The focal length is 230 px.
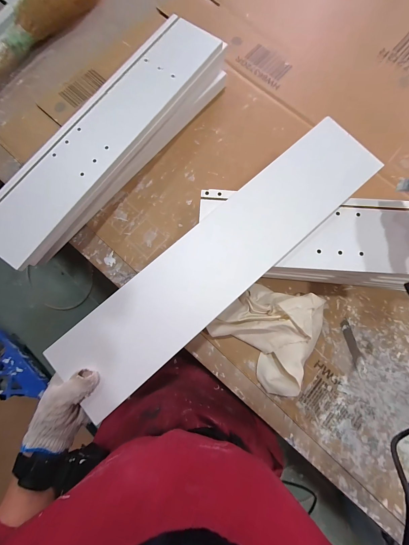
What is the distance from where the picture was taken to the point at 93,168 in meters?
0.396

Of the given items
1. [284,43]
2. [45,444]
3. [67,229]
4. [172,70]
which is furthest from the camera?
[284,43]

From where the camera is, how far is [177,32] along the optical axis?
17.94 inches

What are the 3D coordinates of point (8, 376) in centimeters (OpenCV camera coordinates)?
(-85.2, 45.0, 98.1)

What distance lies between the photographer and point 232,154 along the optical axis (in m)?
0.501

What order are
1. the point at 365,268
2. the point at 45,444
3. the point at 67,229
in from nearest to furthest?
the point at 45,444, the point at 365,268, the point at 67,229

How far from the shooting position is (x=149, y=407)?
360 millimetres

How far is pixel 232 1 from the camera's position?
1.917ft

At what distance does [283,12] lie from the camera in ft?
1.930

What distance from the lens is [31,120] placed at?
1.694 feet

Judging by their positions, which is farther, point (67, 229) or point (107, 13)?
point (107, 13)

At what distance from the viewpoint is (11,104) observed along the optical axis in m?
0.526

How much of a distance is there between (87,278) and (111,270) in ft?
3.332

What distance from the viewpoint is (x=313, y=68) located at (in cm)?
55.1

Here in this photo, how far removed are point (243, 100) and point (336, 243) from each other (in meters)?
0.403

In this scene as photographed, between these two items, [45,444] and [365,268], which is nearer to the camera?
[45,444]

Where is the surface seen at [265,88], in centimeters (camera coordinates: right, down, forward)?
(13.8, -41.9, 53.6)

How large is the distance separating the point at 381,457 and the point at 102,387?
45.7 cm

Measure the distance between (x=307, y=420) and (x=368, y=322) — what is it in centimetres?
20.6

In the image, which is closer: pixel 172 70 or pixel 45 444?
pixel 45 444

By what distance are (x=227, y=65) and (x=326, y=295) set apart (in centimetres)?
55.4

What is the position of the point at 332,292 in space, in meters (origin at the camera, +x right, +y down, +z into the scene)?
(0.239, 0.037, 0.436)

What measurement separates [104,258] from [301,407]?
1.470 feet
